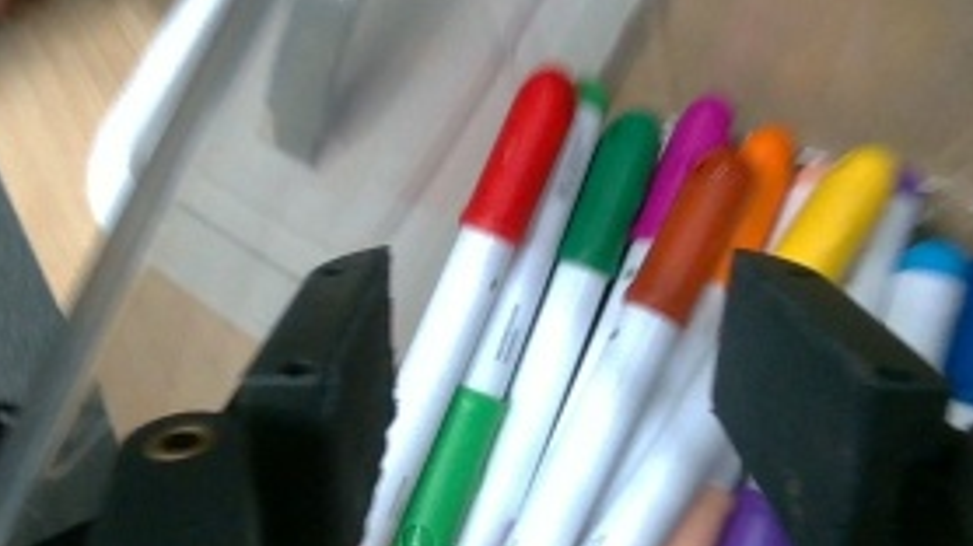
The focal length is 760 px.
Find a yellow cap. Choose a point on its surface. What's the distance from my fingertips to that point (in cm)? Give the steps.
Where the fingertips would meet: pixel (541, 320), depth ≈ 11.2 cm
Yellow cap: pixel (831, 229), depth ≈ 17.7 cm
Ahead = object depth − fingertip depth = 17.7 − 11.2 = 6.5 cm
Right of the fingertips ≈ 7.3 cm
Down from the fingertips ≈ -1.7 cm
Straight-line distance = √(ahead² + right² + down²) = √(6.5² + 7.3² + (-1.7)²) = 9.9 cm
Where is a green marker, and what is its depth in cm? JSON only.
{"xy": [624, 159], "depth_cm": 20.5}
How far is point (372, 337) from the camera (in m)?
0.092
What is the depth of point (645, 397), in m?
0.186
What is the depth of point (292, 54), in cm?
28.5
